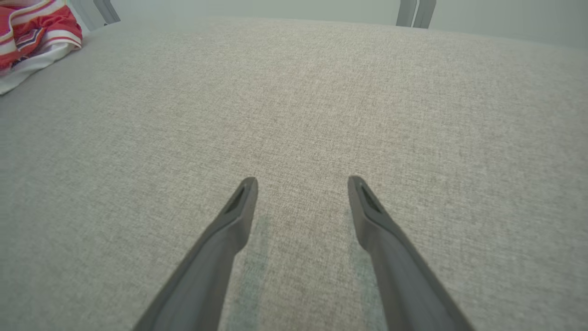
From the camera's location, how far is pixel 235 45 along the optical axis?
263 millimetres

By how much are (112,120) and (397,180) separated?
0.234 meters

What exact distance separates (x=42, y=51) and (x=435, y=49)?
509mm

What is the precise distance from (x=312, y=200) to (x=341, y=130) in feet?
0.189

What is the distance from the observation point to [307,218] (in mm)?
123

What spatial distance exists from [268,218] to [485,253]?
0.352 ft

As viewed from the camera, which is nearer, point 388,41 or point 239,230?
point 239,230

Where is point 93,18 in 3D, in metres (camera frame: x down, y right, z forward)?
(-0.497, -0.676, 0.725)

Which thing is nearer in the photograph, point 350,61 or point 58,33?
point 350,61

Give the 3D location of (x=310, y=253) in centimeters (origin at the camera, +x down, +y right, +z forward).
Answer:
(4.4, 0.9, 11.2)

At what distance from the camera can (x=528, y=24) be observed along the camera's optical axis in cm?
44.5

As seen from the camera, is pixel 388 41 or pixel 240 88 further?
pixel 388 41

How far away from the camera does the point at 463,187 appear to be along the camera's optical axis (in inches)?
4.87

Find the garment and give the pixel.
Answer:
(32, 28)

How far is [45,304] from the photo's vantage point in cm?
11.7

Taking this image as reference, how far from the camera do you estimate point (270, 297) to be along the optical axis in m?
0.104

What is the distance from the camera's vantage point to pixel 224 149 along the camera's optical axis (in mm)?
159

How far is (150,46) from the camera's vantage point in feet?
0.953
